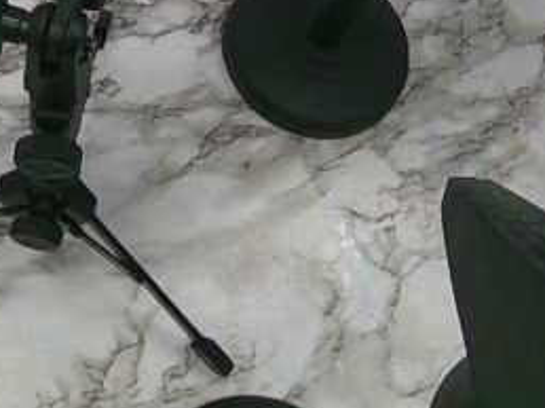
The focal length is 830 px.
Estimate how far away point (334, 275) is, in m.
0.43
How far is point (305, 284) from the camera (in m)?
0.42
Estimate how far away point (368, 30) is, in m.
0.48
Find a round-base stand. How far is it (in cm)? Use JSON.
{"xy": [315, 91], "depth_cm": 45.8}
